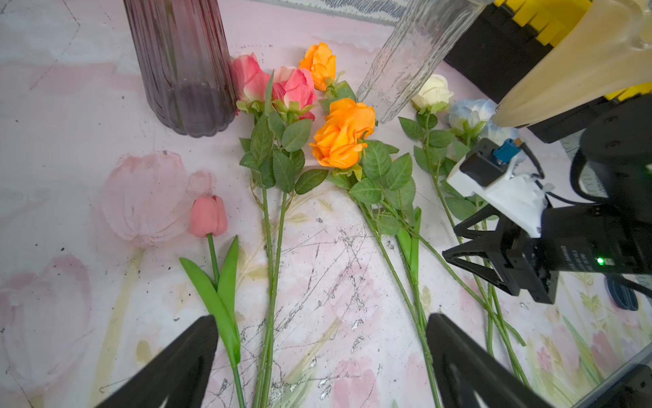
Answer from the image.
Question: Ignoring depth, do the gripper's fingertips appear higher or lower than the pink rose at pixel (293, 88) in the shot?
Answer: lower

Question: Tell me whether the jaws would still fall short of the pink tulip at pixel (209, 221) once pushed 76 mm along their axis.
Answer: yes

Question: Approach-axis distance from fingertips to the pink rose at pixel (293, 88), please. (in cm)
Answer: 28.0 cm

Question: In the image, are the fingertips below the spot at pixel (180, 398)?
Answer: no

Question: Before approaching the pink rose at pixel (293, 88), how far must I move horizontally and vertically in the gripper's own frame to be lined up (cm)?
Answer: 3.8 cm left; 7.2 cm up

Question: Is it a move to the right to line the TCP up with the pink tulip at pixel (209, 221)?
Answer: no

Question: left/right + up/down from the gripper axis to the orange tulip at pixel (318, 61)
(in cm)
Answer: 0.5 cm left; 10.4 cm up

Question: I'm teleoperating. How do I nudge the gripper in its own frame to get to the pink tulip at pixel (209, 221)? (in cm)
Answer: 11.7 cm left; 4.0 cm down; 14.1 cm forward

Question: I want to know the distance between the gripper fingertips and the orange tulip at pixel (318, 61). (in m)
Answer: 0.347 m

